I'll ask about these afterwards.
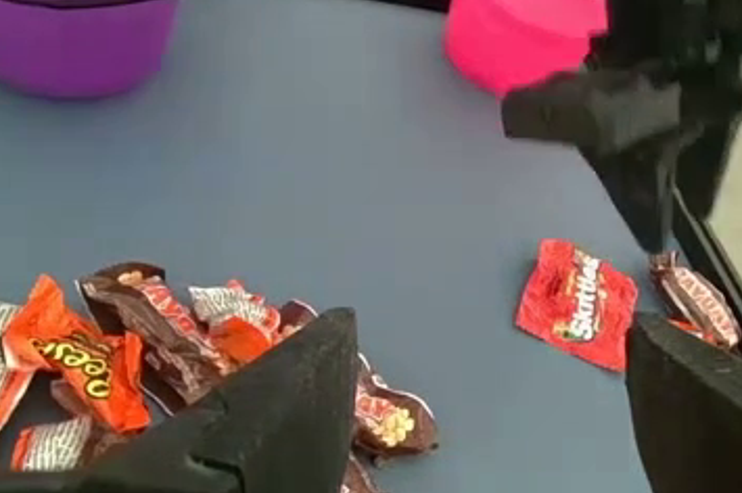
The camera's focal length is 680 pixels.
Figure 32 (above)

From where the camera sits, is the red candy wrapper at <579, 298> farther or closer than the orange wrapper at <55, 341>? farther
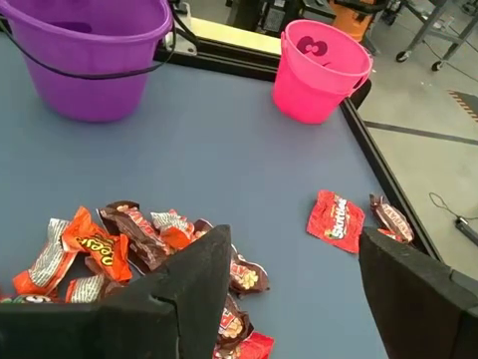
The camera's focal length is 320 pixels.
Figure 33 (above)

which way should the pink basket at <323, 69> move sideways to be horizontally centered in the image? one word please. left
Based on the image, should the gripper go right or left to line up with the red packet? right
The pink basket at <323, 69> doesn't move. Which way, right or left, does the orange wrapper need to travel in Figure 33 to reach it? right
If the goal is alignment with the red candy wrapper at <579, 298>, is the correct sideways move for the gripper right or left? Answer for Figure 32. right
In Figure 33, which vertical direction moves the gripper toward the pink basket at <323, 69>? up
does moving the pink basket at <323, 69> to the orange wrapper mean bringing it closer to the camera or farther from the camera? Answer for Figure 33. closer
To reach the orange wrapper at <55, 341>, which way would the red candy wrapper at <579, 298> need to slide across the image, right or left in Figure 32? left
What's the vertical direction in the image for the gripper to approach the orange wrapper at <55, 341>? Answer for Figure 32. down
